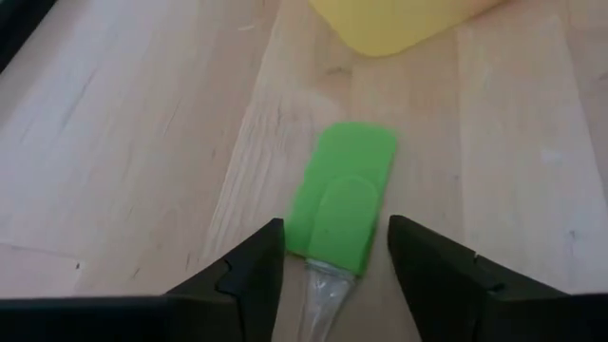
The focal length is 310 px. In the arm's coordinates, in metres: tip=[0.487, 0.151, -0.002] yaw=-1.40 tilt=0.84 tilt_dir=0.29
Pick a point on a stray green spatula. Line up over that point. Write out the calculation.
Stray green spatula: at (330, 224)
Going straight down, the gripper lands at: (335, 228)
Offset right in the picture ≈ -0.002 m
Offset up in the picture ≈ -0.001 m
Picture right, in the arm's axes = (cos(yaw), sin(yaw)) = (cos(-1.40), sin(-1.40)) = (0.170, -0.985)
Picture up, in the arm's axes = (-sin(yaw), cos(yaw)) = (0.985, 0.170)
Move = offset right · picture right + offset up · picture up = -0.002 · (0.170, -0.985) + (-0.001) · (0.985, 0.170) = (-0.001, 0.002) m
New position = tip + move = (0.487, 0.151) + (-0.001, 0.002) = (0.486, 0.153) m
Length of the move = √((-0.001)² + 0.002²) = 0.002 m
Already lined up (within 0.02 m)? 0.002 < 0.02, so yes
